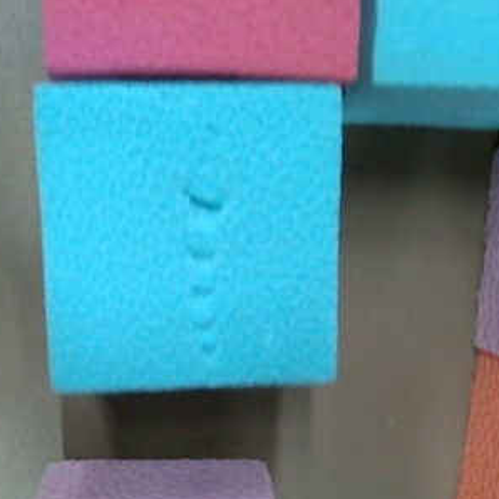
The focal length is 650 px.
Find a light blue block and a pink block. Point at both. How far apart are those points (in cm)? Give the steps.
Light blue block: at (191, 193), depth ≈ 12.5 cm
Pink block: at (139, 4), depth ≈ 11.8 cm
Difference across the image ≈ 3.5 cm
Depth difference = 12.5 - 11.8 = 0.7 cm
Distance = √(difference across the image² + depth difference²) = √(3.5² + 0.7²) = 3.6 cm
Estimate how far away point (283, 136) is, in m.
0.12
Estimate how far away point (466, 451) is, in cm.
20.4
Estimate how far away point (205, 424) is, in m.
0.20
